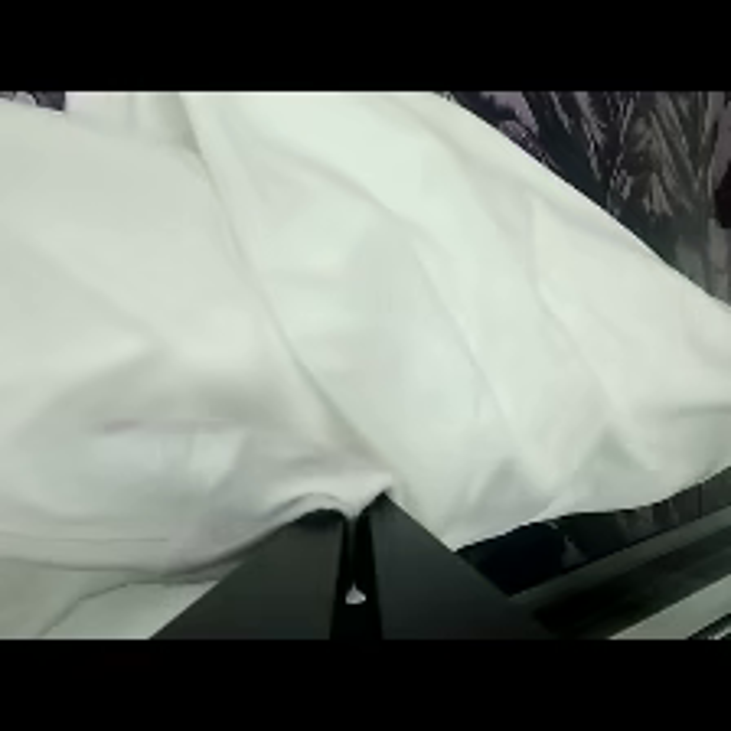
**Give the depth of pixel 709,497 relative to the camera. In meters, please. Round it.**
about 0.50 meters

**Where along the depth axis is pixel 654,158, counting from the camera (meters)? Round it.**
about 0.46 meters

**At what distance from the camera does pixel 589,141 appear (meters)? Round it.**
about 0.42 meters

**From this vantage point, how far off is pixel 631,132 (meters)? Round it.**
about 0.45 meters

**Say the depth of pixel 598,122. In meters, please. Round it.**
about 0.43 meters

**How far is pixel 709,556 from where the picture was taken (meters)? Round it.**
about 0.48 meters

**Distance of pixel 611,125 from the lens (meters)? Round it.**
about 0.44 meters

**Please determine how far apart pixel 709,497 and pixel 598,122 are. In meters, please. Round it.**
about 0.24 meters

